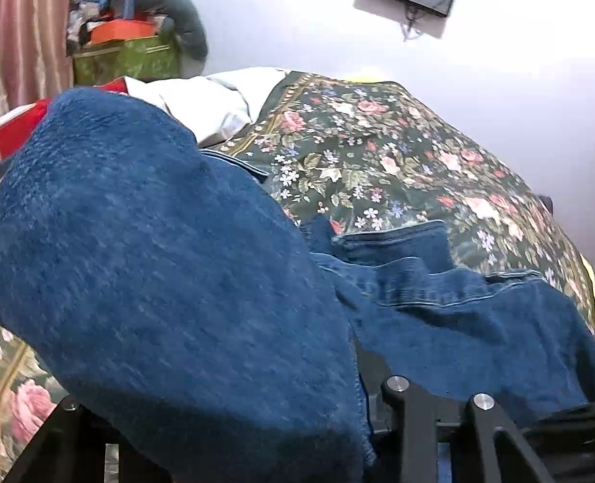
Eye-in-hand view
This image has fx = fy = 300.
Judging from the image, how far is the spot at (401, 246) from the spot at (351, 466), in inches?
~9.0 inches.

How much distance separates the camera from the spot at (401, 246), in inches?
~10.5 inches.

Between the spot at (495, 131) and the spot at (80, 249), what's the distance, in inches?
~64.7 inches.

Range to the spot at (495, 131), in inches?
~46.5 inches.

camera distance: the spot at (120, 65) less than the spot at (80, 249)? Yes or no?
No.

